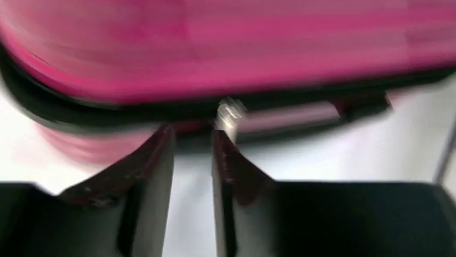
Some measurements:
Would the pink shell @ [212, 8] remain out ahead of the end effector after it moves 3 in forward? Write 1 for yes and 0 for no.
0
Tell me the sideways offset of the pink shell @ [212, 8] relative to the end effector. Report lengths in inches.
Right: 0.4 in.
